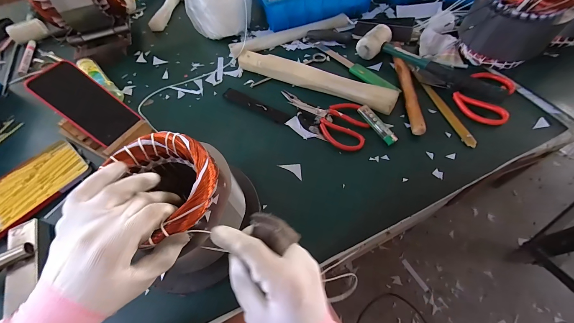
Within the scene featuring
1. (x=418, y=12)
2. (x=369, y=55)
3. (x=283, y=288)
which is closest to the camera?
(x=283, y=288)

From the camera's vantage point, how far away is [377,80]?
48.2 cm

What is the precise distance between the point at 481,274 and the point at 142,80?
1294 mm

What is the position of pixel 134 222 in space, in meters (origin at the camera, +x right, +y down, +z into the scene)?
(-0.129, 0.052, 0.208)

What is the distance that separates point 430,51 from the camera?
0.515 meters

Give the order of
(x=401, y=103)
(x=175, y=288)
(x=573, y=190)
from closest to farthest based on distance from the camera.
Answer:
(x=175, y=288) → (x=401, y=103) → (x=573, y=190)

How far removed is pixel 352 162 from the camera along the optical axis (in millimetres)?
427

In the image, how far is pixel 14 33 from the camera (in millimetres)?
644

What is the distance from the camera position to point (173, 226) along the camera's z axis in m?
0.233

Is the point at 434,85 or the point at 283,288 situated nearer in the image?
the point at 283,288

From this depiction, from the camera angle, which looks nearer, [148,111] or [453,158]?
[453,158]

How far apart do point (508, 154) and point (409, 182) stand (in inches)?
6.75

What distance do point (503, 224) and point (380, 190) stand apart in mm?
938

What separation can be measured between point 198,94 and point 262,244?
16.68 inches

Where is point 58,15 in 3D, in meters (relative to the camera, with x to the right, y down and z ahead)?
(-0.501, -0.319, 0.536)

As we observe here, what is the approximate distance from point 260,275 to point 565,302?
3.989 feet

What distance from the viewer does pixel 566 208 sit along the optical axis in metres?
0.835

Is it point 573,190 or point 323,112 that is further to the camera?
point 573,190

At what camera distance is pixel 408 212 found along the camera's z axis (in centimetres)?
37.3

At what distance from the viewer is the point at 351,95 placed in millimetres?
468

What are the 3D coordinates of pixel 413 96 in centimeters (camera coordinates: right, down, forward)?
(22.9, -11.7, 44.2)

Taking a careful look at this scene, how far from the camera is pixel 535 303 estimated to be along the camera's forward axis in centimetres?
90.8

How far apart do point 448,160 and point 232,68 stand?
47.3 cm
